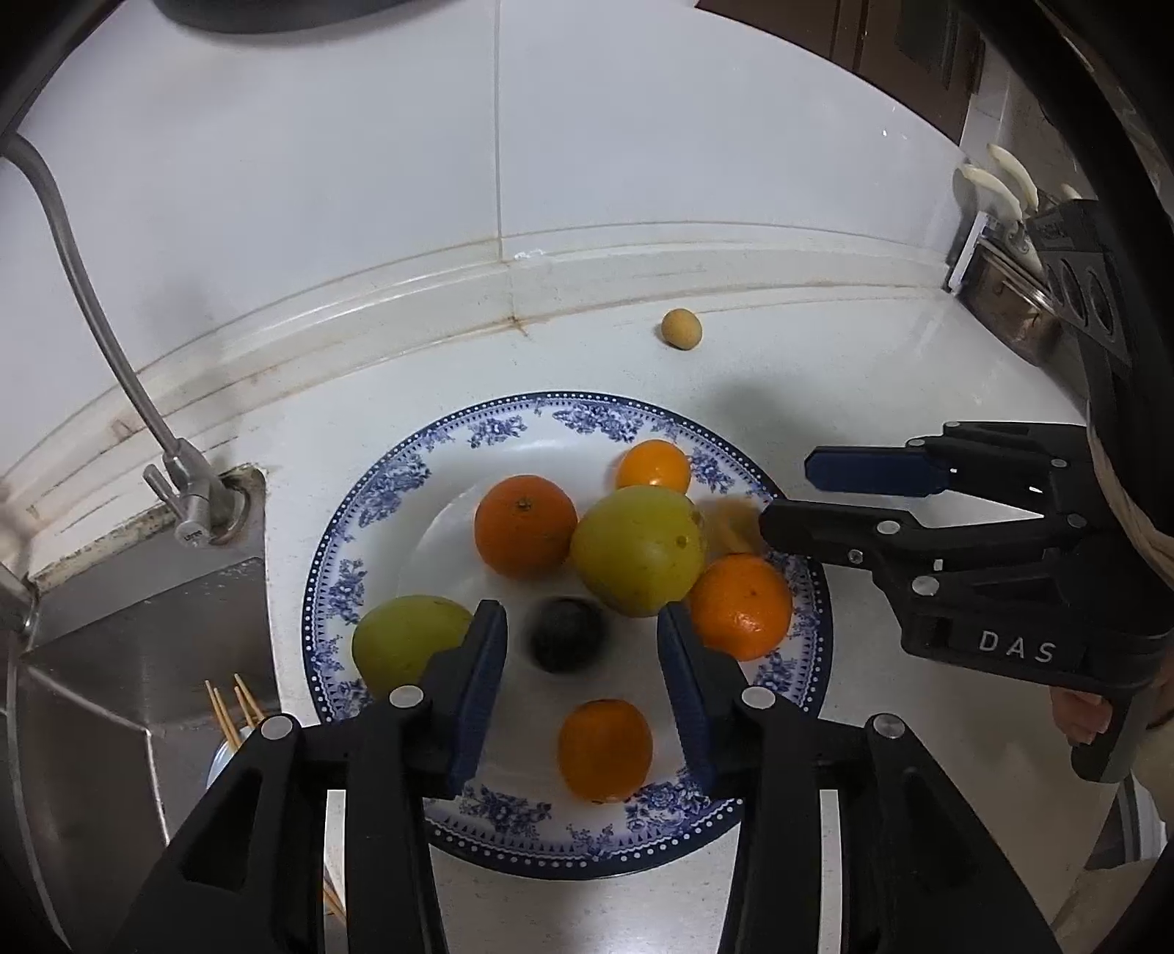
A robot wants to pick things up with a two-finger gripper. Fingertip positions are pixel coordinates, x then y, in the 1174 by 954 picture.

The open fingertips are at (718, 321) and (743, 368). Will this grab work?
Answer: No

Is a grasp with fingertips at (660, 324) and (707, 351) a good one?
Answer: Yes

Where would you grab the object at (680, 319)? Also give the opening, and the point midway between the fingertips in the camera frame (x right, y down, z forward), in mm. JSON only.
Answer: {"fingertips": [[652, 350], [706, 329]], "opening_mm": 56, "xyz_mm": [68, -108, 290]}

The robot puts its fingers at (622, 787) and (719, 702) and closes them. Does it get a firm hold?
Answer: No

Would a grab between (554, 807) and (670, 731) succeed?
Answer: Yes

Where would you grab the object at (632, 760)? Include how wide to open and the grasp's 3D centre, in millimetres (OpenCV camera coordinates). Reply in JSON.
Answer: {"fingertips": [[528, 732], [679, 773]], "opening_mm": 53, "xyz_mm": [7, 86, 132]}

